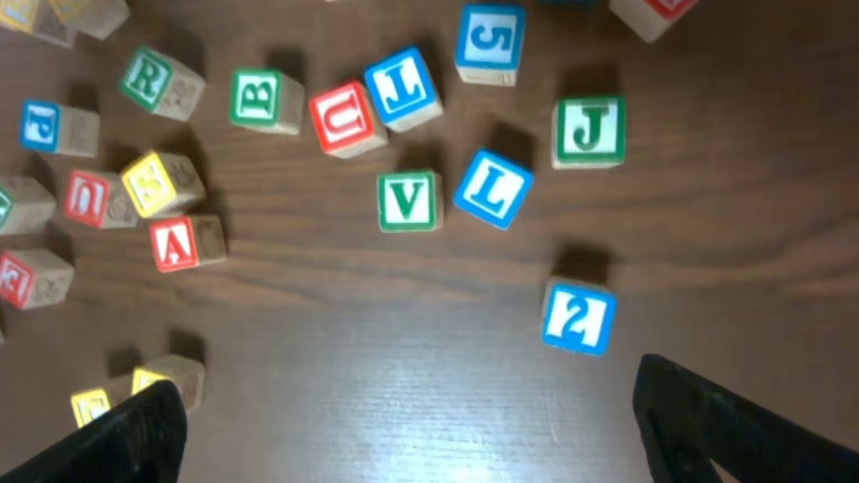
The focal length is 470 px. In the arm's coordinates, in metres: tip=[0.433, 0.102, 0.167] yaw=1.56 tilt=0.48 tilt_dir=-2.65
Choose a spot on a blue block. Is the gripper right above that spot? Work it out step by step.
Blue block: at (496, 183)
Spot straight below the gripper: (471, 295)
Gap right in the image ≈ 0.015 m
Gap up in the image ≈ 0.060 m
Image right, in the arm's axes = (cos(yaw), sin(yaw)) = (cos(1.56), sin(1.56)) = (0.011, 1.000)
Image up, in the arm's axes = (-sin(yaw), cos(yaw)) = (-1.000, 0.011)
Move = gap right × image right + gap up × image up = 0.015 × (0.011, 1.000) + 0.060 × (-1.000, 0.011) = (-0.060, 0.016) m
Target = tip + move = (0.433, 0.102) + (-0.060, 0.016) = (0.373, 0.118) m
Distance to move = √((-0.060)² + 0.016²) = 0.062 m
Lined up (within 0.02 m)? 0.062 ≥ 0.02, so no
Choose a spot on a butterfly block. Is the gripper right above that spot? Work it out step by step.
Butterfly block: at (15, 204)
Spot straight below the gripper: (471, 295)
Gap right in the image ≈ -0.295 m
Gap up in the image ≈ 0.054 m
Image right, in the arm's axes = (cos(yaw), sin(yaw)) = (cos(1.56), sin(1.56)) = (0.011, 1.000)
Image up, in the arm's axes = (-sin(yaw), cos(yaw)) = (-1.000, 0.011)
Move = gap right × image right + gap up × image up = -0.295 × (0.011, 1.000) + 0.054 × (-1.000, 0.011) = (-0.057, -0.294) m
Target = tip + move = (0.433, 0.102) + (-0.057, -0.294) = (0.376, -0.192) m
Distance to move = √((-0.057)² + (-0.294)²) = 0.299 m
Lined up (within 0.02 m)? 0.299 ≥ 0.02, so no
